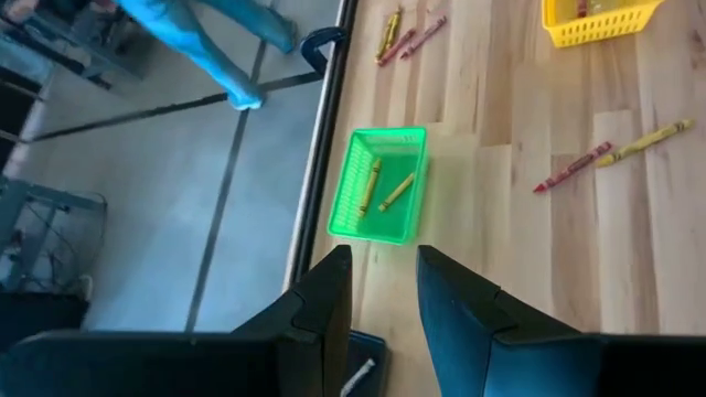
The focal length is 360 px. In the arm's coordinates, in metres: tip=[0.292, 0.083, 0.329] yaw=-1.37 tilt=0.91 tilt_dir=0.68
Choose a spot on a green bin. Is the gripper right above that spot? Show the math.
Green bin: at (395, 145)
Where the gripper would land: (530, 334)
Error right in the image ≈ -0.122 m
Error up in the image ≈ 0.249 m
Image right, in the arm's axes = (cos(yaw), sin(yaw)) = (cos(-1.37), sin(-1.37)) = (0.199, -0.980)
Image up, in the arm's axes = (-sin(yaw), cos(yaw)) = (0.980, 0.199)
Move = error right × image right + error up × image up = -0.122 × (0.199, -0.980) + 0.249 × (0.980, 0.199) = (0.220, 0.169) m
New position = tip + move = (0.292, 0.083) + (0.220, 0.169) = (0.512, 0.252) m
Length of the move = √(0.220² + 0.169²) = 0.277 m
Lined up (within 0.02 m)? 0.277 ≥ 0.02, so no
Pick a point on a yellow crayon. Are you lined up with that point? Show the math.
Yellow crayon: at (685, 125)
Where the gripper would land: (530, 334)
Error right in the image ≈ 0.183 m
Error up in the image ≈ 0.192 m
Image right, in the arm's axes = (cos(yaw), sin(yaw)) = (cos(-1.37), sin(-1.37)) = (0.199, -0.980)
Image up, in the arm's axes = (-sin(yaw), cos(yaw)) = (0.980, 0.199)
Move = error right × image right + error up × image up = 0.183 × (0.199, -0.980) + 0.192 × (0.980, 0.199) = (0.225, -0.141) m
New position = tip + move = (0.292, 0.083) + (0.225, -0.141) = (0.517, -0.058) m
Length of the move = √(0.225² + (-0.141)²) = 0.266 m
Lined up (within 0.02 m)? 0.266 ≥ 0.02, so no
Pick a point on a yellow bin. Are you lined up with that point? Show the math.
Yellow bin: at (575, 31)
Where the gripper would land: (530, 334)
Error right in the image ≈ 0.116 m
Error up in the image ≈ 0.324 m
Image right, in the arm's axes = (cos(yaw), sin(yaw)) = (cos(-1.37), sin(-1.37)) = (0.199, -0.980)
Image up, in the arm's axes = (-sin(yaw), cos(yaw)) = (0.980, 0.199)
Move = error right × image right + error up × image up = 0.116 × (0.199, -0.980) + 0.324 × (0.980, 0.199) = (0.341, -0.049) m
New position = tip + move = (0.292, 0.083) + (0.341, -0.049) = (0.633, 0.034) m
Length of the move = √(0.341² + (-0.049)²) = 0.345 m
Lined up (within 0.02 m)? 0.345 ≥ 0.02, so no
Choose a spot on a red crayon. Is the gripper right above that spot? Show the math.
Red crayon: at (603, 148)
Where the gripper would land: (530, 334)
Error right in the image ≈ 0.111 m
Error up in the image ≈ 0.187 m
Image right, in the arm's axes = (cos(yaw), sin(yaw)) = (cos(-1.37), sin(-1.37)) = (0.199, -0.980)
Image up, in the arm's axes = (-sin(yaw), cos(yaw)) = (0.980, 0.199)
Move = error right × image right + error up × image up = 0.111 × (0.199, -0.980) + 0.187 × (0.980, 0.199) = (0.205, -0.072) m
New position = tip + move = (0.292, 0.083) + (0.205, -0.072) = (0.497, 0.011) m
Length of the move = √(0.205² + (-0.072)²) = 0.217 m
Lined up (within 0.02 m)? 0.217 ≥ 0.02, so no
